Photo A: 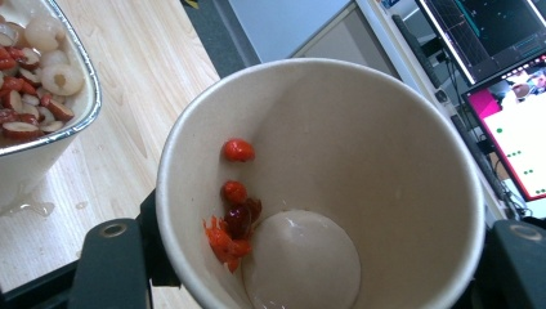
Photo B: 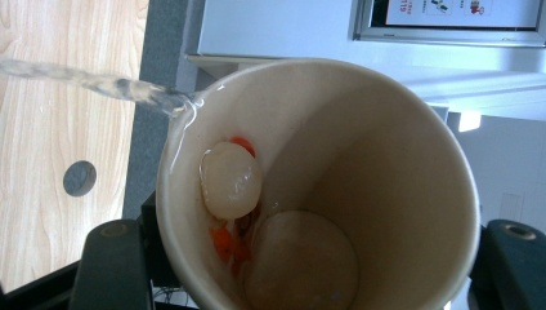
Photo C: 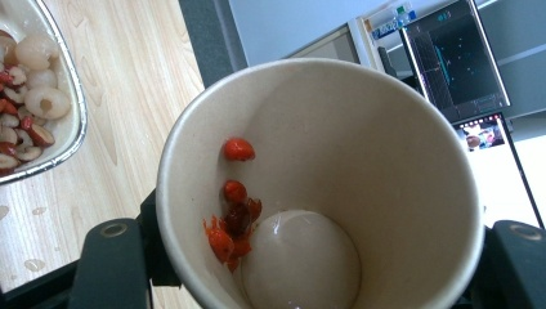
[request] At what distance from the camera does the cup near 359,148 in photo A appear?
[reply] 10.9 cm
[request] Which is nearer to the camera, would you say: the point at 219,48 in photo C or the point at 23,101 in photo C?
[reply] the point at 23,101 in photo C
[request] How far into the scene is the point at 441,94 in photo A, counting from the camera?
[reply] 130.6 cm
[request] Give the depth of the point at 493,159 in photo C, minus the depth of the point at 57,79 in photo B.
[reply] 103.2 cm
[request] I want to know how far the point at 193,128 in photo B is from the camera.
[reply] 7.9 cm
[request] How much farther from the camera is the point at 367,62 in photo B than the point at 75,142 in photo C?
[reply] 120.3 cm
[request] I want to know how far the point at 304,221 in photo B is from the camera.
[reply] 15.0 cm
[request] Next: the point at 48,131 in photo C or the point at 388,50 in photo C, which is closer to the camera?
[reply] the point at 48,131 in photo C
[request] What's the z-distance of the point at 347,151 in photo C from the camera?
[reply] 11.5 cm
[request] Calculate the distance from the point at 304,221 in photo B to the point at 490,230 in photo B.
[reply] 9.3 cm
